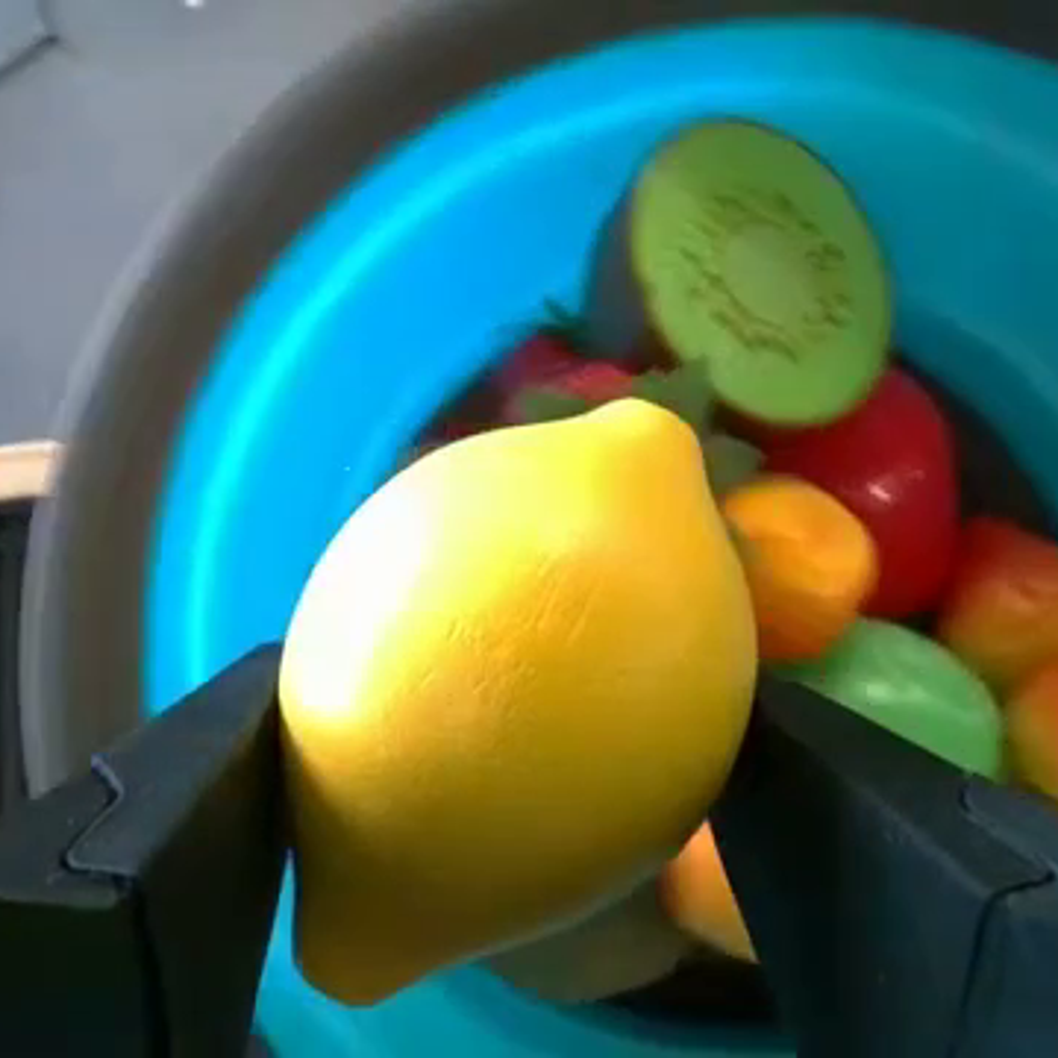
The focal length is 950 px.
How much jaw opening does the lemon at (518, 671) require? 1.7 inches.
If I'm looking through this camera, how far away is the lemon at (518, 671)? 3.0 inches.
